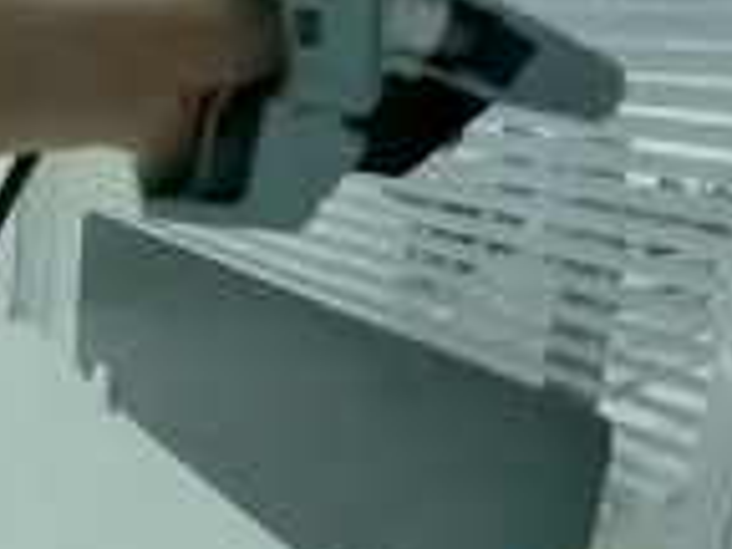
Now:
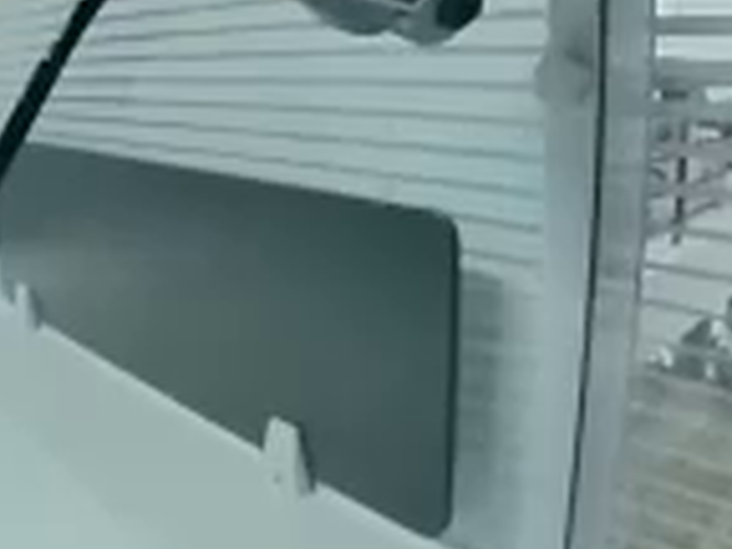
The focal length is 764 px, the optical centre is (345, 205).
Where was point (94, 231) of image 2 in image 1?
[175, 326]
